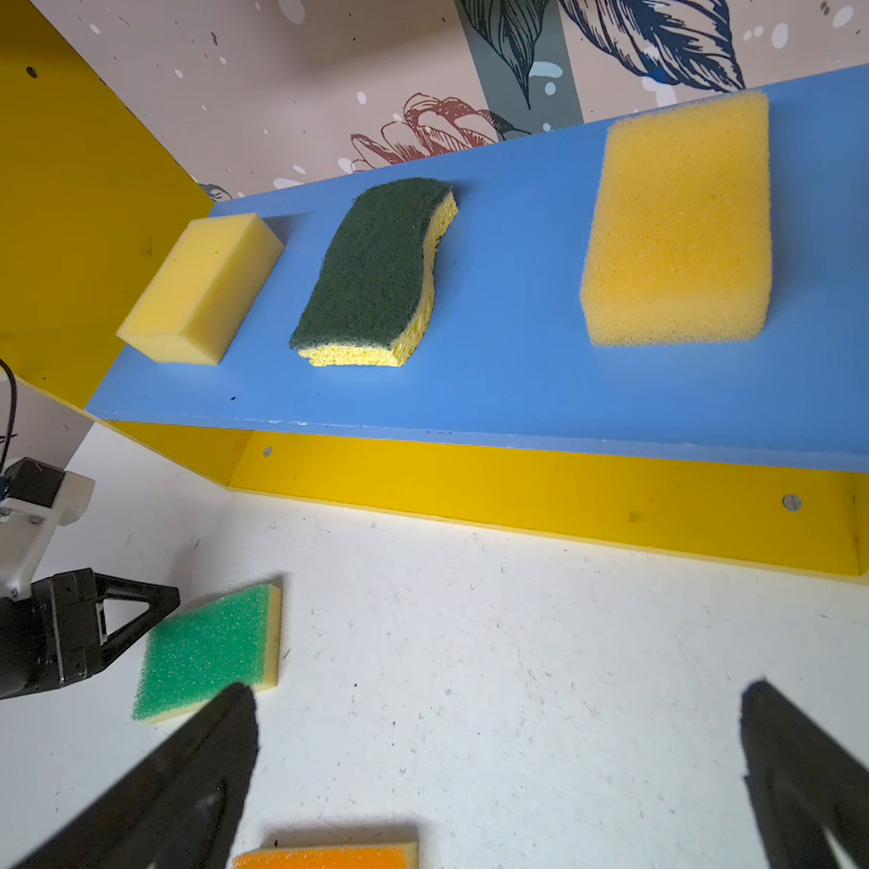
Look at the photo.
- If you number the objects in this photo along a horizontal line so that the green-topped sponge located at 363,321 gets a larger number than the yellow sponge located at 677,269, do you start counting from the left or right?
- Right.
- With x increasing rightward in the image, would sorting the list [the yellow sponge located at 677,269, the green-topped sponge located at 363,321] by descending x leave it unchanged?
- Yes.
